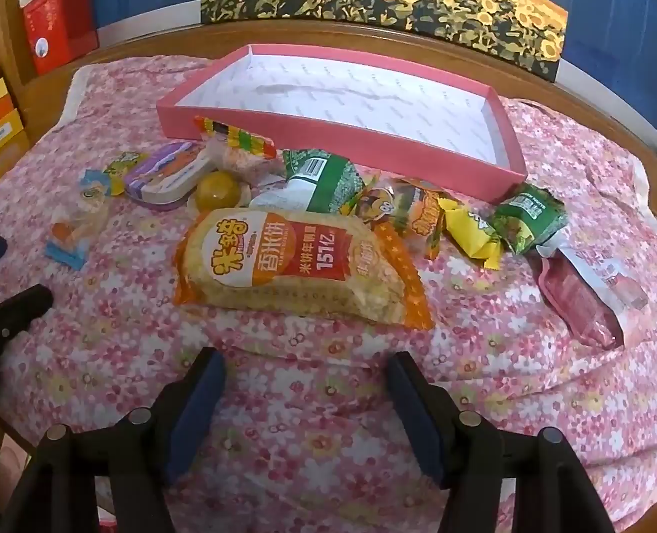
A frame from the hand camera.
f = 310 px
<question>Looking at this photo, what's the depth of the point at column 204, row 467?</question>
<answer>9.0 cm.</answer>
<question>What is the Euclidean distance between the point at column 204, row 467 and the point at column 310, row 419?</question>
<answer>4.5 cm.</answer>
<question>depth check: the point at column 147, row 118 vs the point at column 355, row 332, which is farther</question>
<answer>The point at column 147, row 118.</answer>
